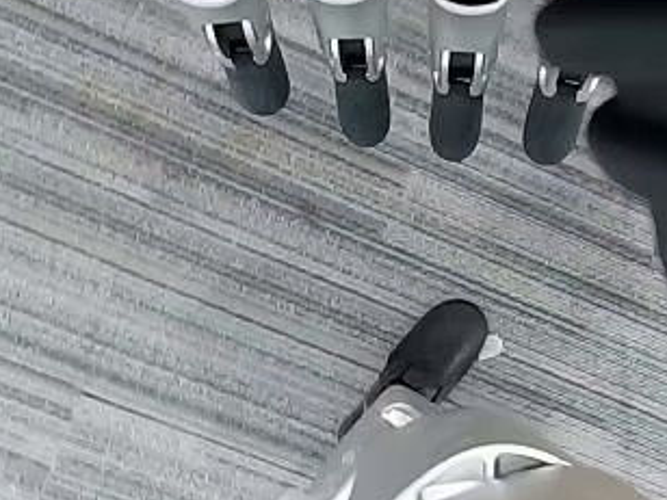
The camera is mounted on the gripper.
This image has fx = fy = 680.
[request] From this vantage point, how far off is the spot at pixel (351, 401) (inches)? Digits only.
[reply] 25.0
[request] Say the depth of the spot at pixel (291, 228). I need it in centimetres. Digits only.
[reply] 65.3
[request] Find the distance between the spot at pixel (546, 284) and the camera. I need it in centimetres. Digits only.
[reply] 63.0
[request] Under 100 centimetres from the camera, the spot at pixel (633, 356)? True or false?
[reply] True.
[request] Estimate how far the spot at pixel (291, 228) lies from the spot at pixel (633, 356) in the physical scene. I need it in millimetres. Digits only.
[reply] 351
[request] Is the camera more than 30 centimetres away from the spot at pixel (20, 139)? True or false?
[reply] True.
